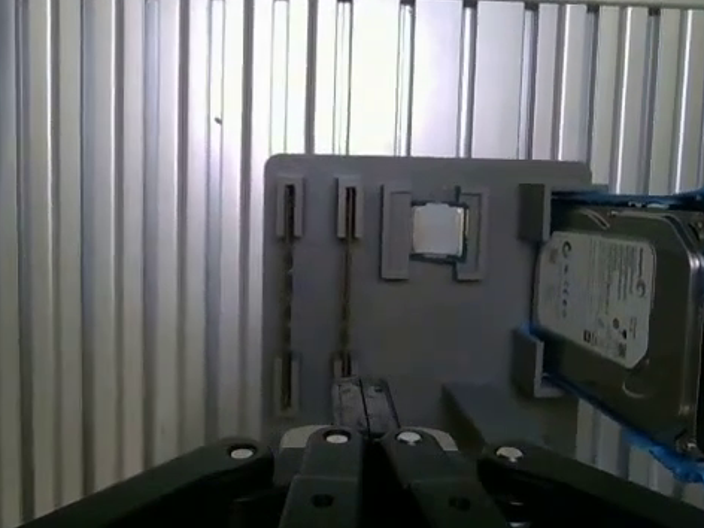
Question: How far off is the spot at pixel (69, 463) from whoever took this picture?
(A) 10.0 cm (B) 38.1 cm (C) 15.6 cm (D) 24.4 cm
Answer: (B)

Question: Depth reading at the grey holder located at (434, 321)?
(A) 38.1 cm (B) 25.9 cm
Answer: (A)

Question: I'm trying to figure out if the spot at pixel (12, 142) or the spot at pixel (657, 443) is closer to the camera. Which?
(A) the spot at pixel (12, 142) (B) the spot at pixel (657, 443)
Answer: (B)

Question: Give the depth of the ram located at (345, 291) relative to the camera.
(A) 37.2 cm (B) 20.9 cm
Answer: (A)

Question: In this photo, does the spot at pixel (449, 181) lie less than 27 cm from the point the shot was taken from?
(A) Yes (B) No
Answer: (B)

